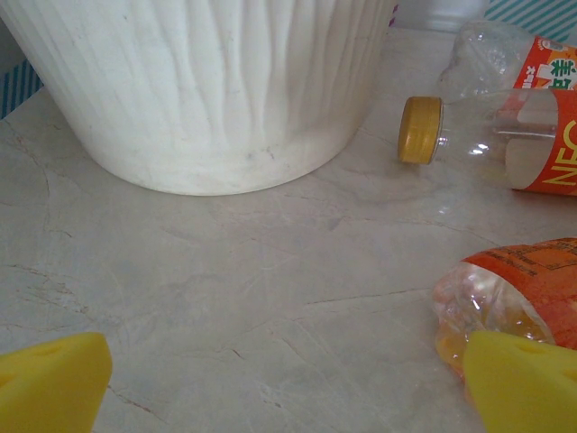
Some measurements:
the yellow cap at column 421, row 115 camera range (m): 0.202
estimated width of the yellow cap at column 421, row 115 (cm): 2.2
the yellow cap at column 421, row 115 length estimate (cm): 3.9
